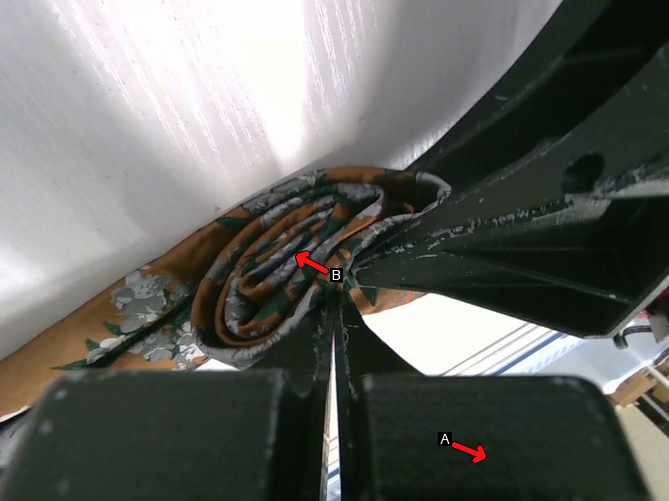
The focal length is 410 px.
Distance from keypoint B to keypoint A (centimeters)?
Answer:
Just about 10.0 centimetres.
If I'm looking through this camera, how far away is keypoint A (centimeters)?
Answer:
Somewhere near 3.0 centimetres.
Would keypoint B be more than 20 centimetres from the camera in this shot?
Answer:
Nope.
